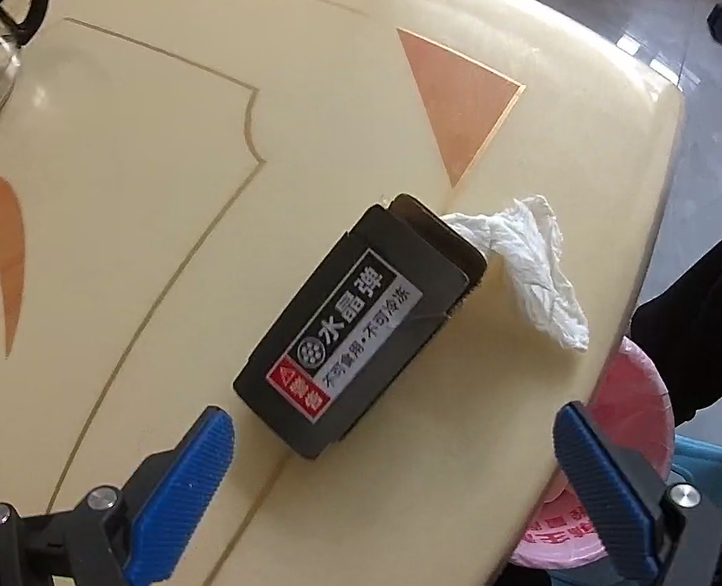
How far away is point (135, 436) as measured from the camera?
0.190m

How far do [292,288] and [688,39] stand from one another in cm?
156.4

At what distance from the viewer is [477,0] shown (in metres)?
0.273

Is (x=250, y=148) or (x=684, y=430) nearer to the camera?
(x=250, y=148)

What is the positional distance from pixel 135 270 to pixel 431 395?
0.170 meters

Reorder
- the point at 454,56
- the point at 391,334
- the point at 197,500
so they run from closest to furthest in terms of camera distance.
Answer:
the point at 197,500, the point at 391,334, the point at 454,56

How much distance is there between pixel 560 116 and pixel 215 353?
0.251 m

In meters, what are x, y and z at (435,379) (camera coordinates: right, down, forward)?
(0.035, 0.041, 0.198)

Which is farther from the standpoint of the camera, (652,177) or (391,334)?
(652,177)

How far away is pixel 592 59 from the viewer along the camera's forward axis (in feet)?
0.847

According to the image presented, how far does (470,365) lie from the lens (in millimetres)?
199

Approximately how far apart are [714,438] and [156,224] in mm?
993

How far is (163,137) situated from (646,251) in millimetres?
307

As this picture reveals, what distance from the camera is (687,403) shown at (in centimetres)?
42.3

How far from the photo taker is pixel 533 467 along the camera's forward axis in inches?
7.31

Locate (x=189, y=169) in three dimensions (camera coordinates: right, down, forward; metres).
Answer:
(-0.101, -0.072, 0.230)

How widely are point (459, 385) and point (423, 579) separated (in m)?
0.099

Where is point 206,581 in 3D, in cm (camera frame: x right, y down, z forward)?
(-8.2, 14.5, 17.0)

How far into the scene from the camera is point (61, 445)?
187mm

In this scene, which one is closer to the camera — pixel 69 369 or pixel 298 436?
pixel 298 436

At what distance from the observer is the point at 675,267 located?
2.313ft

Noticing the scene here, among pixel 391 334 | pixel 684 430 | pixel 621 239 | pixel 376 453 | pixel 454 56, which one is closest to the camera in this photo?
pixel 391 334

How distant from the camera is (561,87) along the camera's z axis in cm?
24.8
